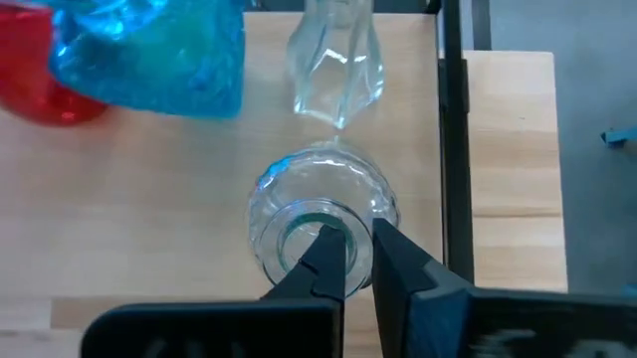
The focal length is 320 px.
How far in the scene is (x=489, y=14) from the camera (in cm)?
130.9

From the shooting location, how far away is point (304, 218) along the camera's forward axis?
0.347 feet

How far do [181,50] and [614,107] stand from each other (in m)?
1.708

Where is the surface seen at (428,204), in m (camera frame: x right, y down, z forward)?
(0.069, 0.017, 0.215)

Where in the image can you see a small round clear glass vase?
(323, 215)

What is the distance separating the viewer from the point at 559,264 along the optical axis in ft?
1.183

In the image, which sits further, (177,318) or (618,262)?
(618,262)

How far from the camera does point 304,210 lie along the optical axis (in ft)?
0.348

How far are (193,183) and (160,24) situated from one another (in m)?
0.115

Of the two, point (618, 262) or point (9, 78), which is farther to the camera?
point (618, 262)

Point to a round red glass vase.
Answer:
(41, 94)

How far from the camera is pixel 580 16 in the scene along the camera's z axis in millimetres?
1319

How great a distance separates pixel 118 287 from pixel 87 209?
0.056 metres

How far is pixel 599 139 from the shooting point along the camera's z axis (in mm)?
1278

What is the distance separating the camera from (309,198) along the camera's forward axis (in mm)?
109

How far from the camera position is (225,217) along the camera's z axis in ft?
0.699

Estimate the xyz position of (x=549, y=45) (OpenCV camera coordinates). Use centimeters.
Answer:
(91.5, -54.5, 130.3)

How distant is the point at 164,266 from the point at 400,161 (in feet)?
0.559

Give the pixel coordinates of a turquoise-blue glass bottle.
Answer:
[149, 50]
